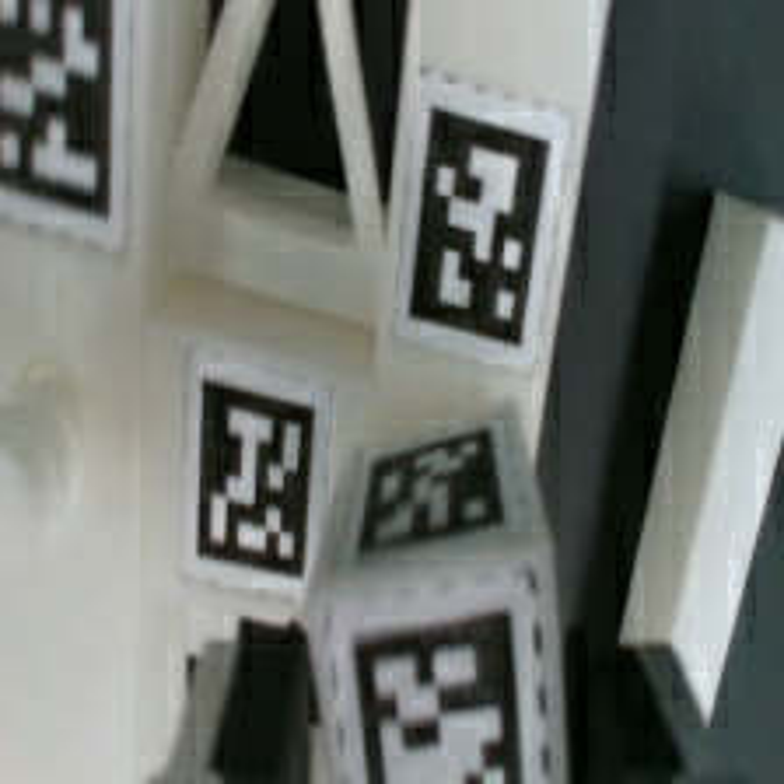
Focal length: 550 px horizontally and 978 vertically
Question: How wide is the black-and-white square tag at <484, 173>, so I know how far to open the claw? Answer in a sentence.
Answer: Side to side, the width of the black-and-white square tag at <484, 173> is about 0.024m.

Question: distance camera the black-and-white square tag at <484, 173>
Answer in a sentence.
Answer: Seen from the camera, the black-and-white square tag at <484, 173> lies at a depth of 0.091m.

